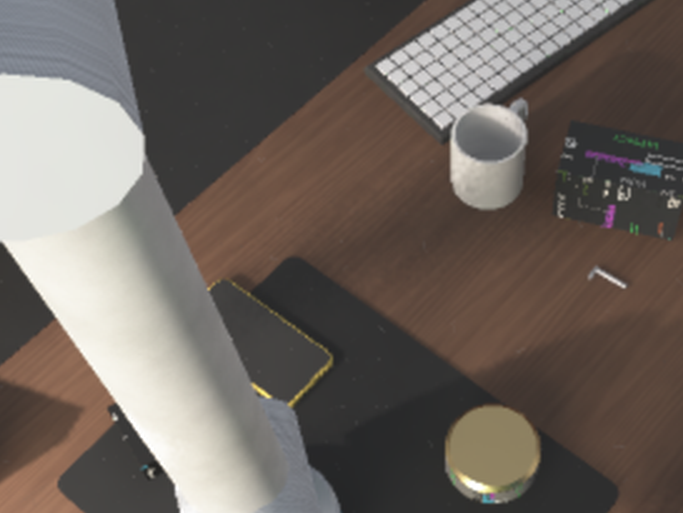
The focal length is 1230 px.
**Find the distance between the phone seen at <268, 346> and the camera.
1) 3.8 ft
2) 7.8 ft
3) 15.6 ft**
1

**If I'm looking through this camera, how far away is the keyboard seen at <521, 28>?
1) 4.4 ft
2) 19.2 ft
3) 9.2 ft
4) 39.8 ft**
1

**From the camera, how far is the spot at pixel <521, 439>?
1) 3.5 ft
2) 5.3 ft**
1

